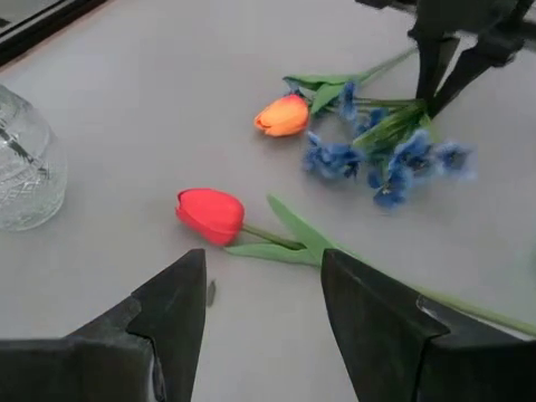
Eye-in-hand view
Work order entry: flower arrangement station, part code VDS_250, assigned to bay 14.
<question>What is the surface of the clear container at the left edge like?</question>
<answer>It has a textured, patterned surface that looks like cut or molded glass.</answer>
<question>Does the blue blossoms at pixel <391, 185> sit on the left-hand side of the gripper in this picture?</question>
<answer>No.</answer>
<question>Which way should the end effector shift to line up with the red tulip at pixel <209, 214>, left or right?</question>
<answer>left</answer>
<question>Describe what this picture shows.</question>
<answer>Black gripper fingers are over a pale tabletop with red, orange and blue flowers and a clear glass container, while another black gripper reaches the blue flowers.</answer>
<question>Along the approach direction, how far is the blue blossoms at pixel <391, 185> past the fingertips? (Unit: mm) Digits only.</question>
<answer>172</answer>
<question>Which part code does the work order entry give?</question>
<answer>VDS_250</answer>
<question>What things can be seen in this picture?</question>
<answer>Red tulip, orange tulip, blue flowers, clear glass container, black grippers</answer>
